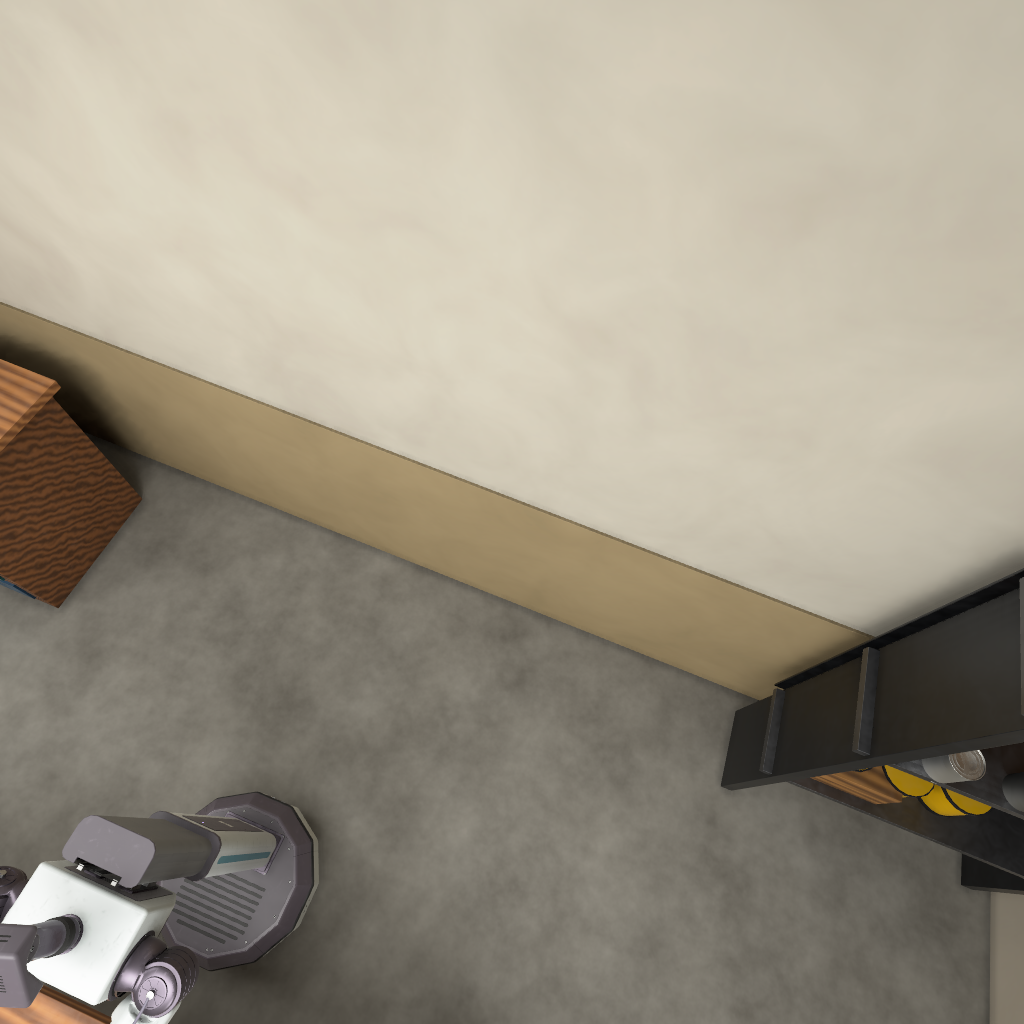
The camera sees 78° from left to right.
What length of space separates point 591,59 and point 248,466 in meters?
2.293

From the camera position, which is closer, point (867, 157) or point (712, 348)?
point (867, 157)

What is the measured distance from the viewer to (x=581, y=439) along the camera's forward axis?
177.8 centimetres

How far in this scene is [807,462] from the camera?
5.014 feet

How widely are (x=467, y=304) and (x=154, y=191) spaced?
0.834 meters

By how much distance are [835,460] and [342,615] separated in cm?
218.1

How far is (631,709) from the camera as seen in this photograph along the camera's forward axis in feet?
9.357

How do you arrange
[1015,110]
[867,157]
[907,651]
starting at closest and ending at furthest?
[1015,110] < [867,157] < [907,651]

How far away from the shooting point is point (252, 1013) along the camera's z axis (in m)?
2.238

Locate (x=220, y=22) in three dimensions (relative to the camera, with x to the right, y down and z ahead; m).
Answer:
(-0.521, -0.875, 1.135)

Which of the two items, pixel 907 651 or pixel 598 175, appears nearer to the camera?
pixel 598 175

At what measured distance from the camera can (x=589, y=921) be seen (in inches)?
97.04

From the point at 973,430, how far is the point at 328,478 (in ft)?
7.010

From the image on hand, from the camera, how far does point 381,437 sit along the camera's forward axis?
2180 mm

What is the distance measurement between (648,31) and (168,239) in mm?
1368

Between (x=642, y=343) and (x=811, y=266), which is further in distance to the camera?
(x=642, y=343)

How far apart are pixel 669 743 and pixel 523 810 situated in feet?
2.309

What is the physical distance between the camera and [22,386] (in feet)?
7.479

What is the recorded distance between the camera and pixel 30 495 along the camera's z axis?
2436 mm

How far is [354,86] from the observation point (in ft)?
3.755

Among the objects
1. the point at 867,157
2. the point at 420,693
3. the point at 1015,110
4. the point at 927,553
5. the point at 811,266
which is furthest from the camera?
the point at 420,693

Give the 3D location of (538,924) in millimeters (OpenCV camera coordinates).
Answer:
(102, 1587, 2444)

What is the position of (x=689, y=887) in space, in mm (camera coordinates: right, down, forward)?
(713, 1508, 2552)
